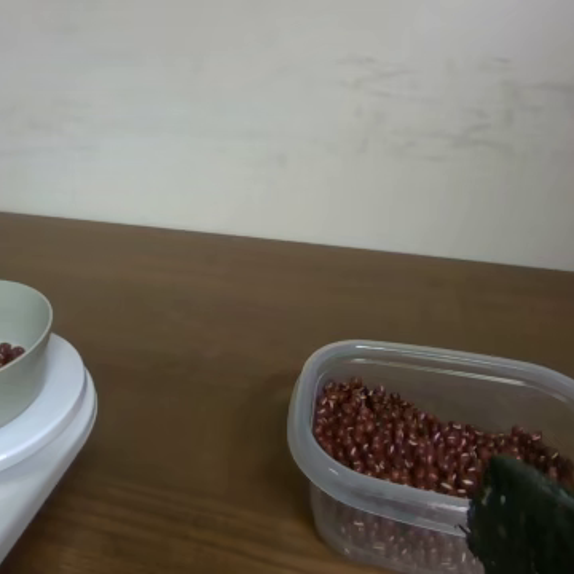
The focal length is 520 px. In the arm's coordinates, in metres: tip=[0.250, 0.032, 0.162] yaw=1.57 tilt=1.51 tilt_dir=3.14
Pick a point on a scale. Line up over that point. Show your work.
Scale: at (21, 455)
Spot straight below the gripper: below the picture
Offset right in the picture ≈ -0.113 m
Offset up in the picture ≈ 0.138 m
Picture right, in the arm's axes = (cos(yaw), sin(yaw)) = (cos(1.57), sin(1.57)) = (0.001, 1.000)
Picture up, in the arm's axes = (-sin(yaw), cos(yaw)) = (-1.000, 0.001)
Move = offset right × picture right + offset up × picture up = -0.113 × (0.001, 1.000) + 0.138 × (-1.000, 0.001) = (-0.138, -0.113) m
Target = tip + move = (0.250, 0.032) + (-0.138, -0.113) = (0.112, -0.081) m
Distance to move = √((-0.138)² + (-0.113)²) = 0.178 m
Already lined up (within 0.02 m)? 0.178 ≥ 0.02, so no
